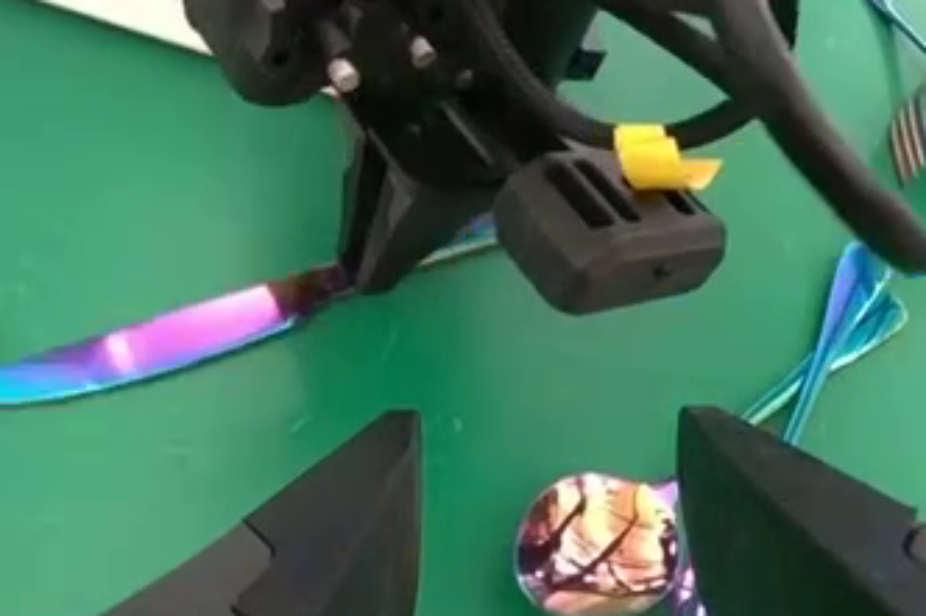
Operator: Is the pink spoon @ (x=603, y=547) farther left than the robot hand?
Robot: No.
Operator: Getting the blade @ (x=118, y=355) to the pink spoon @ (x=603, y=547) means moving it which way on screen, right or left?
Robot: Right.
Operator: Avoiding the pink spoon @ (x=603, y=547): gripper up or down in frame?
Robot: Up.
